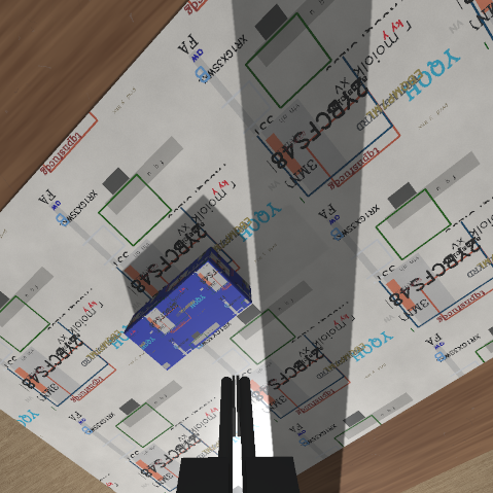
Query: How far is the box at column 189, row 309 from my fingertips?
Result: 11.8 cm
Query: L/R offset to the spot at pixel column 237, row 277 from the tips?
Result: Right 0.3 cm
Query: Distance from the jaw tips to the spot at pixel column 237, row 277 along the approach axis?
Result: 13.0 cm
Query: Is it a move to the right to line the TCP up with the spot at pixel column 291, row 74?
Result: Yes
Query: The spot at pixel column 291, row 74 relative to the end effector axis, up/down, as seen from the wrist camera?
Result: Up 14.8 cm
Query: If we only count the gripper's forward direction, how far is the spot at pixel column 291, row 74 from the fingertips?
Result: 13.8 cm
